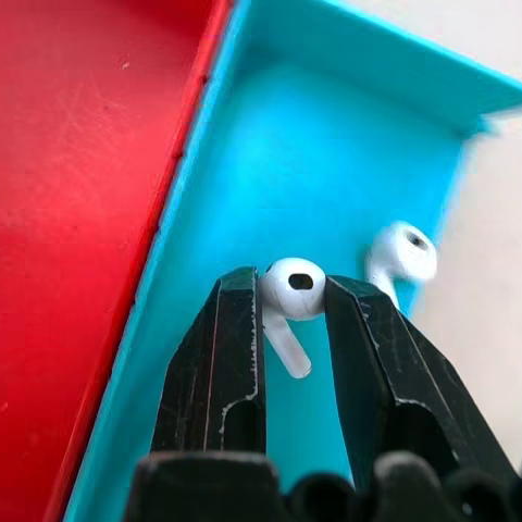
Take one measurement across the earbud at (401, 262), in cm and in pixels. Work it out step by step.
Actual span ≈ 1.7 cm
Edges: (376, 238), (421, 282)
Span in the image = sqrt((421 - 376)^2 + (282 - 238)^2) = 63 px
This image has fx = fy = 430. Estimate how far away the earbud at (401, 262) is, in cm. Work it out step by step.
Depth = focal length * actual span / span in the image = 430 * 1.7 / 63 = 11.6 cm
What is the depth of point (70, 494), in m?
0.101
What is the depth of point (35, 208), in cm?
12.0
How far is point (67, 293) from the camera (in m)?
0.120
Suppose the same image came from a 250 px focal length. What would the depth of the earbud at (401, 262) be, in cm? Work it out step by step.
Depth = focal length * actual span / span in the image = 250 * 1.7 / 63 = 6.7 cm
